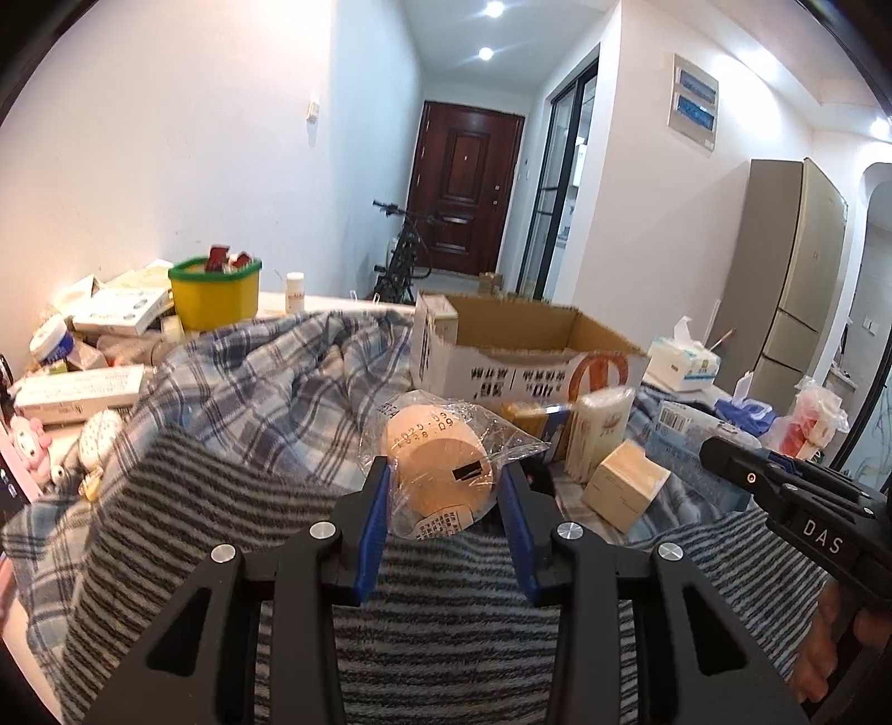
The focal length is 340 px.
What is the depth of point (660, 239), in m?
1.376
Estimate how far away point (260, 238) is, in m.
0.968
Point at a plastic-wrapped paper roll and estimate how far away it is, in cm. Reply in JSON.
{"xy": [444, 469], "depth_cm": 11.8}
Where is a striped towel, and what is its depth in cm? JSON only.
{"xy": [447, 643], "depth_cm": 11.0}
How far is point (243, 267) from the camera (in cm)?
39.6
